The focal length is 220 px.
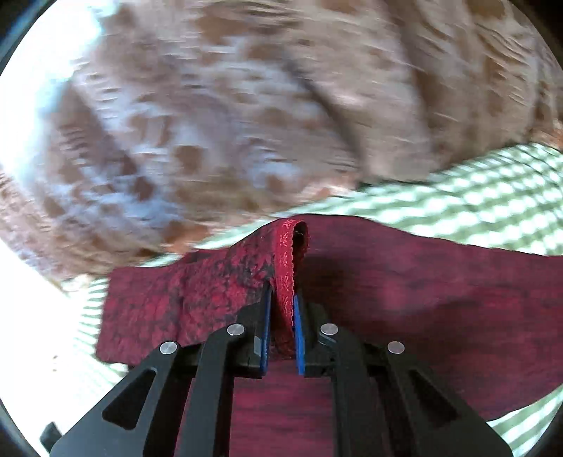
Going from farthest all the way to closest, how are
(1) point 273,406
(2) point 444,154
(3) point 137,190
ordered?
(3) point 137,190, (2) point 444,154, (1) point 273,406

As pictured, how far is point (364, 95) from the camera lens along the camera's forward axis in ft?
0.538

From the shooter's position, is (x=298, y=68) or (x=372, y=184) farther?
(x=372, y=184)

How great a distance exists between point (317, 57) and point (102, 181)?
1.068 ft

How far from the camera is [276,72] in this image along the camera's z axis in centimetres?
15.9

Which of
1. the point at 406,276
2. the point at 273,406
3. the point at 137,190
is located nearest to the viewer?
the point at 273,406

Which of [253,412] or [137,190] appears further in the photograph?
[137,190]

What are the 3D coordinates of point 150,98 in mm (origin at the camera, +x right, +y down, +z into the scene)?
(-144, -149, 170)

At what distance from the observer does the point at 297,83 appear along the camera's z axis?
16.7cm

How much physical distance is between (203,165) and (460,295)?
0.307 meters

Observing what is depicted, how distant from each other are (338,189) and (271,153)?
0.348 ft

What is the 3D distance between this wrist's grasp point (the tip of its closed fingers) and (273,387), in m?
0.076

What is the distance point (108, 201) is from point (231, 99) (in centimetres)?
26.1

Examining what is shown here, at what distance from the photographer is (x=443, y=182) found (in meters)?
0.204

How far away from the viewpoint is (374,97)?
0.527ft

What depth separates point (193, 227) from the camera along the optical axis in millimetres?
384

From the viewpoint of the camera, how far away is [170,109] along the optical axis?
188 millimetres

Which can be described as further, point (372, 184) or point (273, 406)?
point (372, 184)

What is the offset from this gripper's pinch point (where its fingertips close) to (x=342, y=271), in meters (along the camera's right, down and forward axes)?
(0.051, -0.005, 0.052)

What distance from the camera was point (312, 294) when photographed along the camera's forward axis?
6.96 inches

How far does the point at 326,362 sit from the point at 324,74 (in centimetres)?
22.1

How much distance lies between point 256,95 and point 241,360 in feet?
0.745

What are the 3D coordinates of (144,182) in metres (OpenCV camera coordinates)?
(-0.225, -0.084, 0.297)

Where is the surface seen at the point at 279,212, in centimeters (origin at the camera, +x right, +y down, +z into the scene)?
(-0.4, -3.4, 33.7)

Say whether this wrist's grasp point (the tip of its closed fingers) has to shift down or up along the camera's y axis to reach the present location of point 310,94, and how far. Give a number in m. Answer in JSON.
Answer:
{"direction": "up", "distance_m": 0.173}

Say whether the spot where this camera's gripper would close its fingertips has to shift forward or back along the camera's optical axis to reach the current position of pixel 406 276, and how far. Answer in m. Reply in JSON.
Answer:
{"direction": "forward", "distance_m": 0.025}

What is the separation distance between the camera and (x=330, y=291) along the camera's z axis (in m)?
0.174
